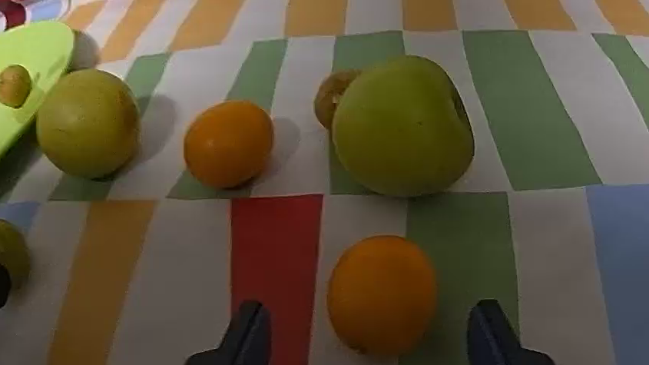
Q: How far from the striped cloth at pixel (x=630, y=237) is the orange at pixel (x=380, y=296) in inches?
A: 3.9
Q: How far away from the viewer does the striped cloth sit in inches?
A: 6.1
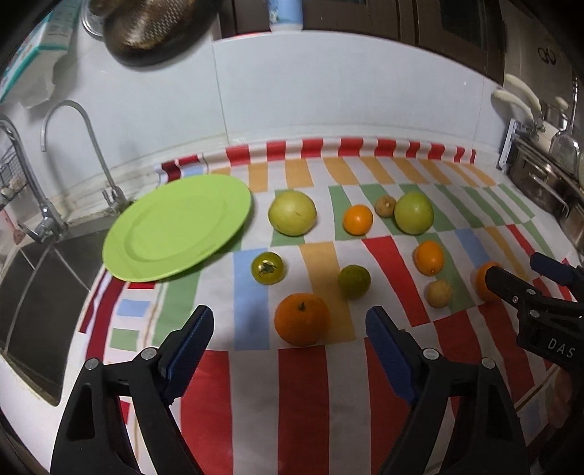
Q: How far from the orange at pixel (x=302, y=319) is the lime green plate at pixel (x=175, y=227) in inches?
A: 8.5
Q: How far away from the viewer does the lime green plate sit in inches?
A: 10.6
